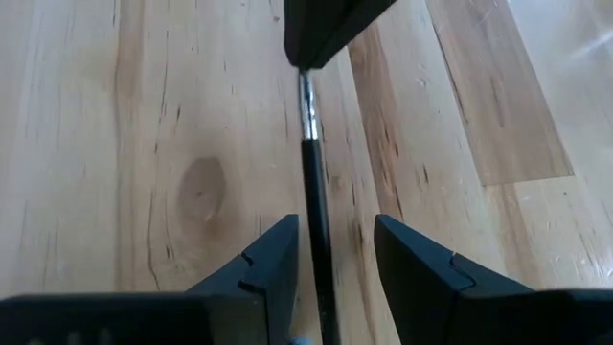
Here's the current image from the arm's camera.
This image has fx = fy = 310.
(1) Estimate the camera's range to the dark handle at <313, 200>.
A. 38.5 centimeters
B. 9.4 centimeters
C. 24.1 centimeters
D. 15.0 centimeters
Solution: B. 9.4 centimeters
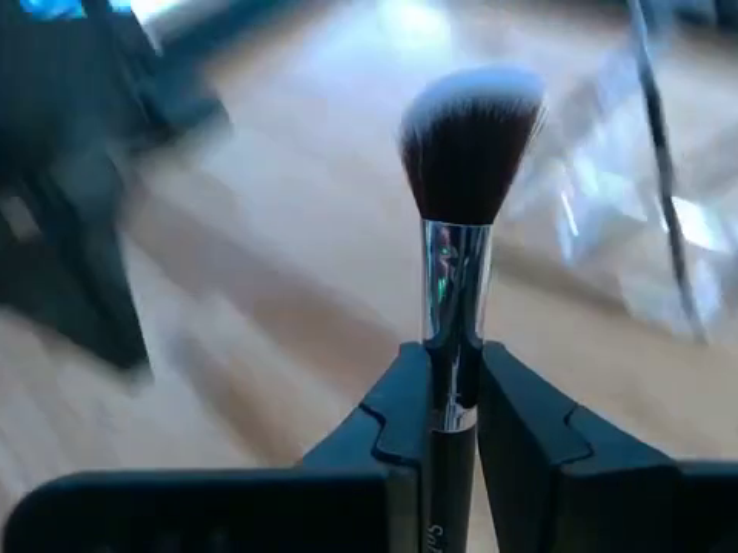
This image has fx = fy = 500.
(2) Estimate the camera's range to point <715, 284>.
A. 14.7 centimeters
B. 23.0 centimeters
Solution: B. 23.0 centimeters
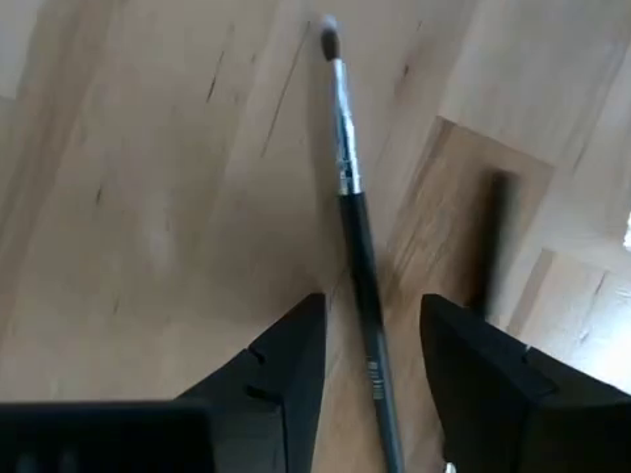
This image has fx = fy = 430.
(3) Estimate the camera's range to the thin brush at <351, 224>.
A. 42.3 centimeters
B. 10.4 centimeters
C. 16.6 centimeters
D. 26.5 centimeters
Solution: B. 10.4 centimeters
